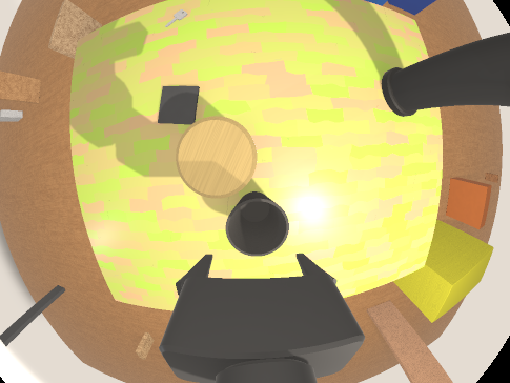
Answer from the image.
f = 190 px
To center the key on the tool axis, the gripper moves 122 mm left and 320 mm up.
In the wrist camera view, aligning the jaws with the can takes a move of 34 mm left and 82 mm up.
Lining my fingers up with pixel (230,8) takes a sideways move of 31 mm left.
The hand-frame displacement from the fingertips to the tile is 105 mm left, 152 mm up and 131 mm forward.
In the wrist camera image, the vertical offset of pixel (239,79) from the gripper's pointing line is 188 mm up.
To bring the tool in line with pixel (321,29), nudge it right.
